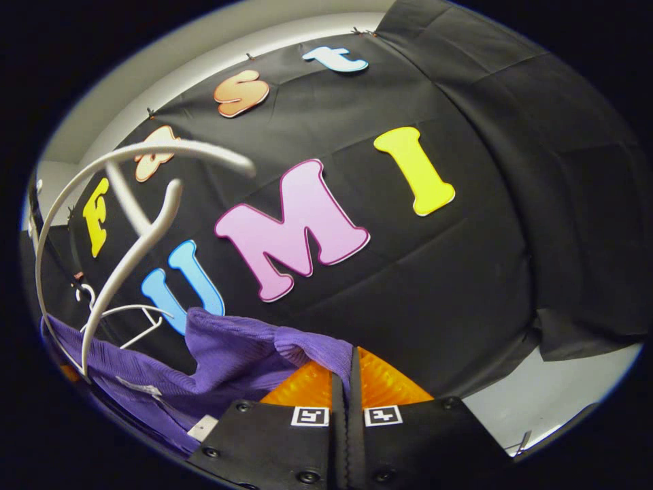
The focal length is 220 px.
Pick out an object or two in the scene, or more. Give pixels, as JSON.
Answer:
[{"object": "pale floor strip", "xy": [560, 401]}, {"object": "white hanger", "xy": [125, 231]}]

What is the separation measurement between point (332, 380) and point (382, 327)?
53.4 centimetres

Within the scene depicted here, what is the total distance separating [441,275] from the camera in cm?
57.0

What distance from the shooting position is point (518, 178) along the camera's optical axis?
1.656ft

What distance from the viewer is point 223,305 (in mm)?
560

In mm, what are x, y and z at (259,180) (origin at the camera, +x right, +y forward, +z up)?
(-185, 554, 201)

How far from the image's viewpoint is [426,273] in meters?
0.567

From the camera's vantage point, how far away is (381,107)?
1.792 feet

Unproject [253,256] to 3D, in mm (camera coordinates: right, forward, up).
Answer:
(-194, 553, -32)

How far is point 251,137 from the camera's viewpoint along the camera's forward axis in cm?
55.0

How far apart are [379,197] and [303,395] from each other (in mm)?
550

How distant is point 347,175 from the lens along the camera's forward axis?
55.4 centimetres

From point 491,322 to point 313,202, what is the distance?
31.25 inches

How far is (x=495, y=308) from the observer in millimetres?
594

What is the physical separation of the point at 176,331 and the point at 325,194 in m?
0.704
